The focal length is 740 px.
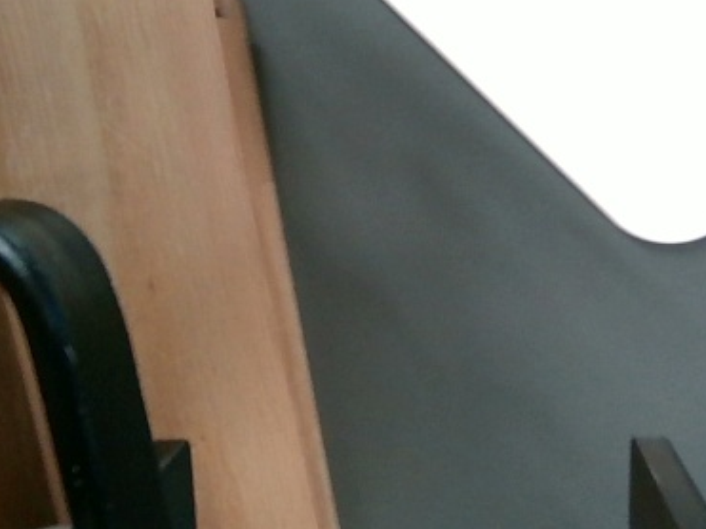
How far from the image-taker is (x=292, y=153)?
39.5cm

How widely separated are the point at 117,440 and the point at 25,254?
0.031 m

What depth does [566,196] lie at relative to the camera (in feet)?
1.118

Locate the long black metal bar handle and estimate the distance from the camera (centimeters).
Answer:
[63, 351], 11.3 centimeters

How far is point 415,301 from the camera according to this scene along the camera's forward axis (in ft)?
1.275

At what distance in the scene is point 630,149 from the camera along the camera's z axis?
0.320 meters

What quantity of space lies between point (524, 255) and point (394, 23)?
131 millimetres

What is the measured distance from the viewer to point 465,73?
1.122 ft

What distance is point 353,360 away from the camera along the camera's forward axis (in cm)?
41.4

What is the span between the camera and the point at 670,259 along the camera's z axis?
329 millimetres

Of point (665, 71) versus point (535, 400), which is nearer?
point (665, 71)

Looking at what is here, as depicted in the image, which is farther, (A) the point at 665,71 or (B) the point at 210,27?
(A) the point at 665,71

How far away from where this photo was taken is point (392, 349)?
15.81 inches

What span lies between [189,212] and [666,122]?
21.4 centimetres

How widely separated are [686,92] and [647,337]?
0.389ft

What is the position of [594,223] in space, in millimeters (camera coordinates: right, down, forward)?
(115, -19, 339)

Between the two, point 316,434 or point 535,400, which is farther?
point 316,434

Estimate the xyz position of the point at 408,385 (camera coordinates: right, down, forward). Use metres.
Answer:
(0.031, 0.065, 0.404)
